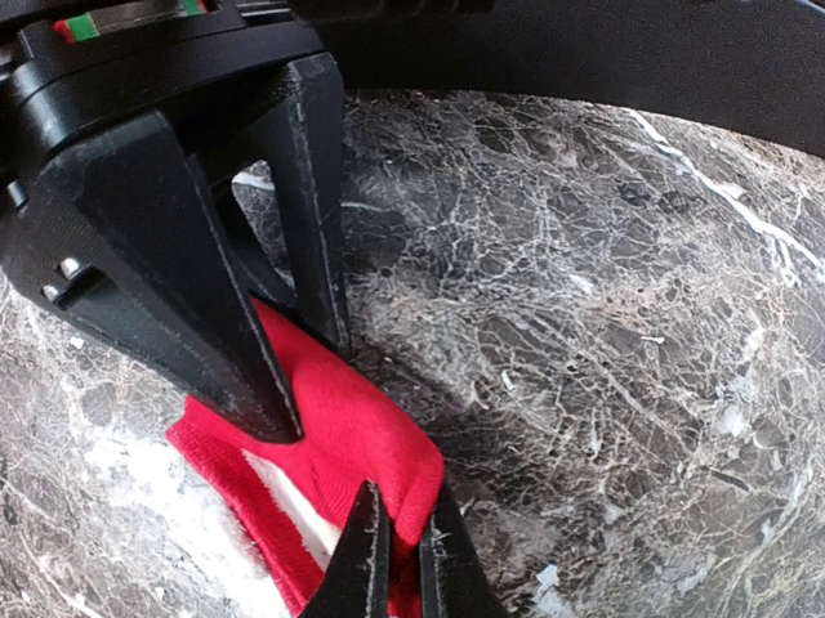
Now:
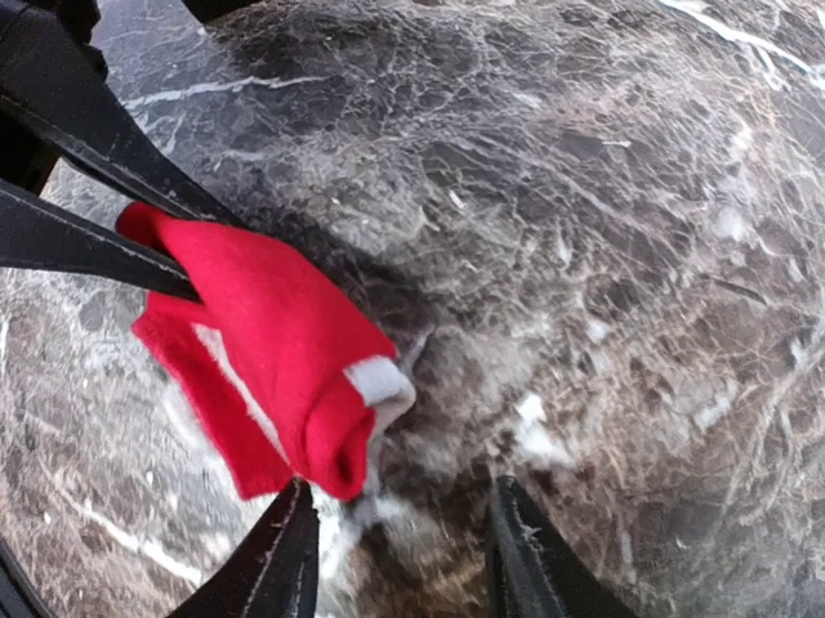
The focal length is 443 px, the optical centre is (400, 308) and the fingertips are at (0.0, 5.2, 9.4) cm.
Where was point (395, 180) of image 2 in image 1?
[449, 349]
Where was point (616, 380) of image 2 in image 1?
[621, 555]
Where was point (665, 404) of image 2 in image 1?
[656, 574]
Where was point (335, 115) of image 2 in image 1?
[393, 259]
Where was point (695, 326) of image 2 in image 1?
[690, 510]
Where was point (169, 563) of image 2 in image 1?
out of view
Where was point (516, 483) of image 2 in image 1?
out of view
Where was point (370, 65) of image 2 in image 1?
[432, 207]
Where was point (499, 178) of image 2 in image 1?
[547, 364]
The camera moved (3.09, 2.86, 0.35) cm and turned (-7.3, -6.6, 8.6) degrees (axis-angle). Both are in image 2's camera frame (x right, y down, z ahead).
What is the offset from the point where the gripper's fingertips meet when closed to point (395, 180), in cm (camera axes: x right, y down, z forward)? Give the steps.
Match in image 1: (449, 349)
Lens distortion: small
Without the rotation = (449, 349) rotated by (7.3, 6.6, -8.6) degrees = (503, 281)
Parallax in x = 503 - 395 = 108 px
Pixels from centre = 503 - 400 = 103 px
Depth = (focal length × move right - pixels from centre × move ahead) / parallax = (443 × 3.09 - 103 × 0.35) / 108 = (1368.87 - 36.05) / 108 = 1332.82 / 108 = 12.3 cm
Right of the camera = (x - centre x) × depth / focal length = (395 - 400) × 12.3 / 443 = -0.1 cm
Down from the camera = (y - centre y) × depth / focal length = (180 - 308) × 12.3 / 443 = -3.6 cm
Offset = (right, down, depth) - fingertips = (-0.1, -3.6, 12.3) - (0.0, 5.2, 9.4) = (-0.1, -8.8, 2.9) cm
Between the fingers? no
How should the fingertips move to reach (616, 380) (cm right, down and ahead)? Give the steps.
Match in image 1: (621, 555)
Lens distortion: too large to triangulate
Estimated depth ≈ 9.6 cm
Right of the camera ≈ 5.2 cm
Down from the camera ≈ 1.7 cm
Offset = (right, down, depth) - fingertips = (5.2, 1.7, 9.6) - (0.0, 5.2, 9.4) = (5.2, -3.5, 0.2) cm
Between the fingers? no
